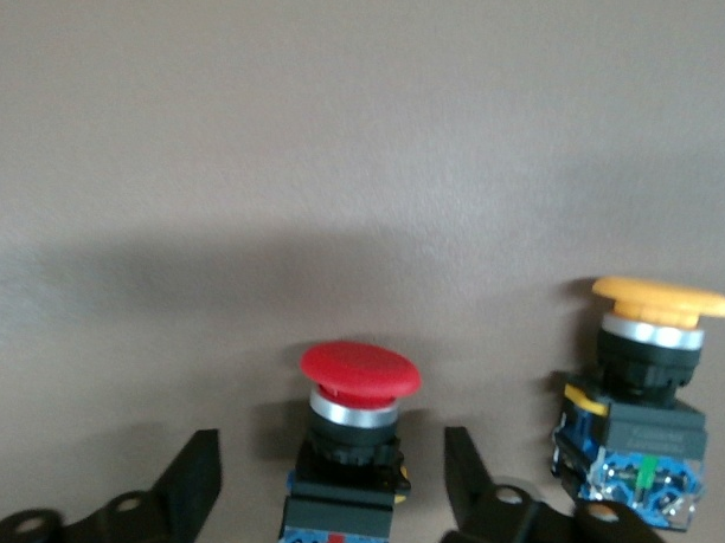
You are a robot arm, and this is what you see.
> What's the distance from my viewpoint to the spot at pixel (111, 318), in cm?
Close to 15.7 centimetres.
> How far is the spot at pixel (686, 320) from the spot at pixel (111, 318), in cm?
About 18.6 centimetres, straight-line.
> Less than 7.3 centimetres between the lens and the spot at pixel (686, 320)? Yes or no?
no
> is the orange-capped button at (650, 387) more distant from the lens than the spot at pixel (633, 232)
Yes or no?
no
